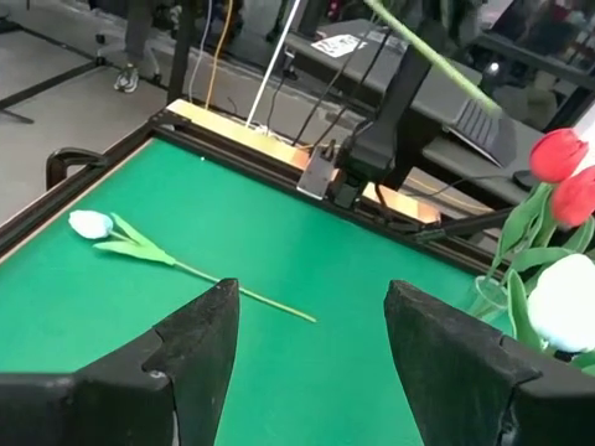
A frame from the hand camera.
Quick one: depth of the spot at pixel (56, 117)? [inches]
81.2
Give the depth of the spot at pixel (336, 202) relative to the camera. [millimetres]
718
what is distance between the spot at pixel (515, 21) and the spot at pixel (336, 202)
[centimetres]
325.0
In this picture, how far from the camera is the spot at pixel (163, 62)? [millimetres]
2661
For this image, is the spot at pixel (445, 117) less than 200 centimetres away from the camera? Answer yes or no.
Yes.
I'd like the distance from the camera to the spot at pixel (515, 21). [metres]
3.146
